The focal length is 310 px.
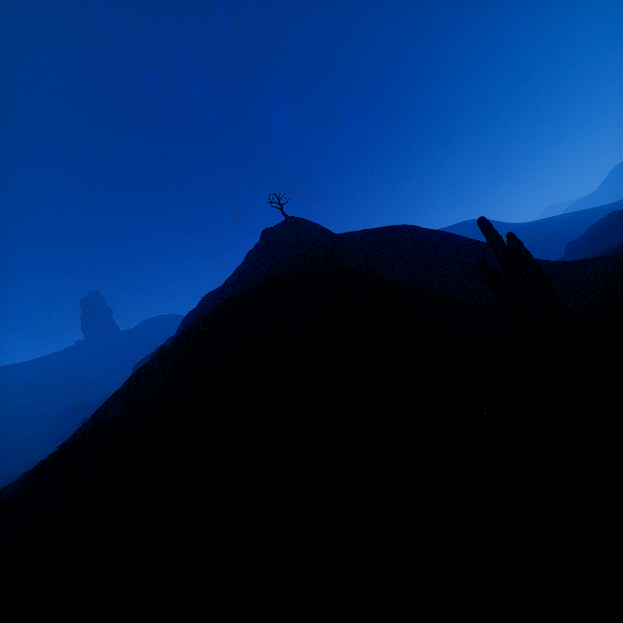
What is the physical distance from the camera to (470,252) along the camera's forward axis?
26.4 metres

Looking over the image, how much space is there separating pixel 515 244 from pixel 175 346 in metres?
14.2

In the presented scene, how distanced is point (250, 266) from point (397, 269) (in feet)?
58.7

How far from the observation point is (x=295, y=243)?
32.5m

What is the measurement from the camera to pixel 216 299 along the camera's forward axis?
36719 millimetres

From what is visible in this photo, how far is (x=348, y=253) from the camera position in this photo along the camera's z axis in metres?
23.5

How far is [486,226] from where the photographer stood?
32.7 feet

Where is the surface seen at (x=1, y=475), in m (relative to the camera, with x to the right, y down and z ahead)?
(-68.74, 36.37, 69.06)

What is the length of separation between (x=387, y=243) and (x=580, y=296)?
655 inches

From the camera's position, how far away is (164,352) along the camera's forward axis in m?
16.9

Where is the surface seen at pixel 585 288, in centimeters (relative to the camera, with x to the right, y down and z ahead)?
(1362, -114, 1548)

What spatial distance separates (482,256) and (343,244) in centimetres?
1106

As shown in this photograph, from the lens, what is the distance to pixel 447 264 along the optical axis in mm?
25797

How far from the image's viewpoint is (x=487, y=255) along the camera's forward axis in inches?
978

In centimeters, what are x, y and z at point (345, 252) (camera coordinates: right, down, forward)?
(246, -431, 2281)

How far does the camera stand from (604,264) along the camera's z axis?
740 inches

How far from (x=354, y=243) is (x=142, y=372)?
1800 centimetres
